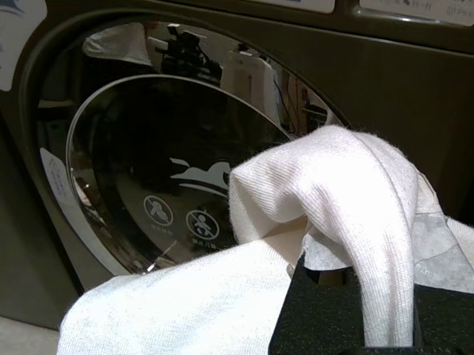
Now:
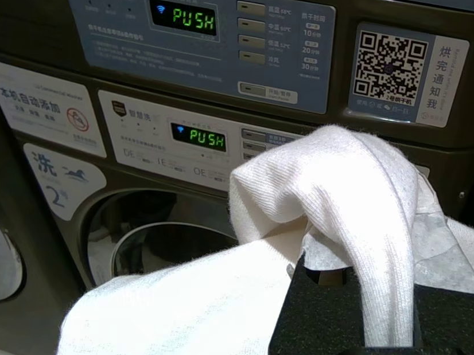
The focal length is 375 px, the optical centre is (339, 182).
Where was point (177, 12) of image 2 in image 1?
out of view
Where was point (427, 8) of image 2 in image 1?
out of view
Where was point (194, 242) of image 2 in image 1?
[169, 106]
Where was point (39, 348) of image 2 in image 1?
[1, 298]
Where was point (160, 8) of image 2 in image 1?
out of view
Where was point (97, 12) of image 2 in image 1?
out of view
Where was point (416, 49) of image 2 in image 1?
out of view
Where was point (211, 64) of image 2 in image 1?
out of view
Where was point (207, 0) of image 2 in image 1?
out of view
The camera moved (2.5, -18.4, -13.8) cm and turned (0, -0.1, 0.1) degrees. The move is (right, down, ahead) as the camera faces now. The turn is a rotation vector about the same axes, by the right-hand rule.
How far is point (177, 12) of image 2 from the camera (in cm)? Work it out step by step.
In image 1: out of view, so can't triangulate
Estimated depth ≈ 35.2 cm
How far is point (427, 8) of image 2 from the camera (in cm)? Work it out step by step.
In image 1: out of view, so can't triangulate
Estimated depth ≈ 30.7 cm
